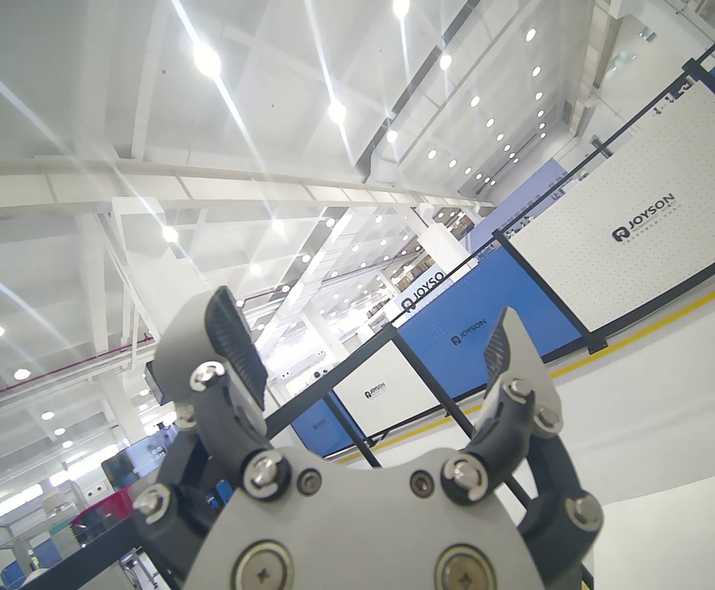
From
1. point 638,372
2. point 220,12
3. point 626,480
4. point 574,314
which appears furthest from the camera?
point 220,12

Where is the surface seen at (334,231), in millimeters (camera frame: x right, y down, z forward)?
(-1151, -2483, 10395)

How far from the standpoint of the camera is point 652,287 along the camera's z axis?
1.693 metres

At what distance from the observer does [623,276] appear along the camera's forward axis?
70.04 inches

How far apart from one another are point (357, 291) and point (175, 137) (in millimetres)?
8754

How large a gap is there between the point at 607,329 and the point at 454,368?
1.274 meters

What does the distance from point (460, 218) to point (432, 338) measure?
1141.3 centimetres

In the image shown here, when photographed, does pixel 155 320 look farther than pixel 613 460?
Yes

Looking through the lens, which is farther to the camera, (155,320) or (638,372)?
(155,320)

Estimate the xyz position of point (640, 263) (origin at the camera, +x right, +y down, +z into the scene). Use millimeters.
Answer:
(1889, -217, 1699)

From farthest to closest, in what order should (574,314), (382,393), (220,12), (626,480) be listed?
(220,12)
(382,393)
(574,314)
(626,480)

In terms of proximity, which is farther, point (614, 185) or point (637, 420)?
point (614, 185)

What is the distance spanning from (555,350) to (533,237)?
943mm

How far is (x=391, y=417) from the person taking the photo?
3202 mm

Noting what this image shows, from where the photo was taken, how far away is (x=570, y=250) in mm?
1928

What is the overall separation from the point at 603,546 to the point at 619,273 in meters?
2.112

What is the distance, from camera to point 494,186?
1300.2cm

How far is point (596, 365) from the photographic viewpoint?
1777 millimetres

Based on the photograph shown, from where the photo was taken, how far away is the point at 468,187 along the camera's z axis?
1326.1 centimetres

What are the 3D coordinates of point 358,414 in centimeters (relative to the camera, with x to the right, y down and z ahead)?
(-6.7, 155.4, 346.6)

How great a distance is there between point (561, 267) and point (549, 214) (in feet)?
1.353

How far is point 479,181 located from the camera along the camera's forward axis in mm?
13233

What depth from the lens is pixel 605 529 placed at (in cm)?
35.7
